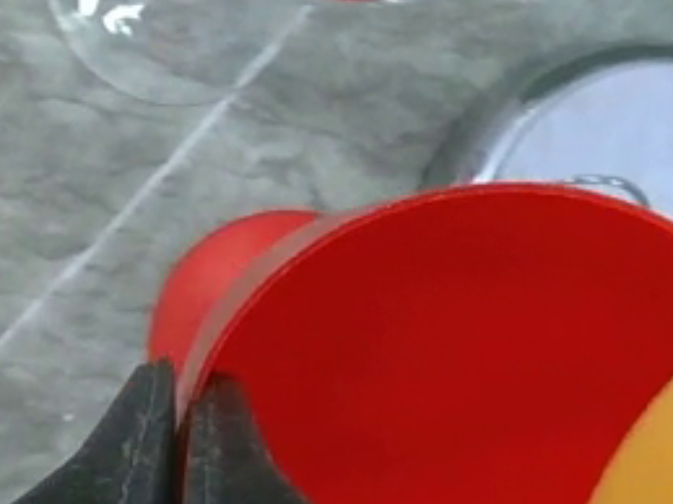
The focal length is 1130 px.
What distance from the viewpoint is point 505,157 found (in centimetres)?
31.7

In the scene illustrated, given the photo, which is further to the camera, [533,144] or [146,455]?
[533,144]

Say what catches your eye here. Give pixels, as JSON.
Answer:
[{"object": "red wine glass", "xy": [461, 375]}]

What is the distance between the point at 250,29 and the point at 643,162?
119mm

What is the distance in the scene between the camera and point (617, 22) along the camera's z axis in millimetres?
351

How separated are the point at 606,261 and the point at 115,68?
0.173m

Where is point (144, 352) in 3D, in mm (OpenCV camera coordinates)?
(-51, 26, 293)

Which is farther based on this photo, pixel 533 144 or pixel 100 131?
pixel 533 144

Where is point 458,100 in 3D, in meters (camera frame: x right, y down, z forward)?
(0.034, -0.044, 0.330)

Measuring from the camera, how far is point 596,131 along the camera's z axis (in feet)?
1.065

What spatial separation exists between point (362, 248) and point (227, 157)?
156 mm

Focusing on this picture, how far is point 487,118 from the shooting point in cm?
32.4

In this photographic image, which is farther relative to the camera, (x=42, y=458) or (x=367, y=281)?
(x=42, y=458)

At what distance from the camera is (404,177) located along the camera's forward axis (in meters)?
0.323

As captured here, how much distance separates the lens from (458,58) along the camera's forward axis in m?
0.330

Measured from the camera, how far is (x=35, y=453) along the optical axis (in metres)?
0.281

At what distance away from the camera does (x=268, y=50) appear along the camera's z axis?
1.009 feet

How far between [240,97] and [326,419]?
0.500ft
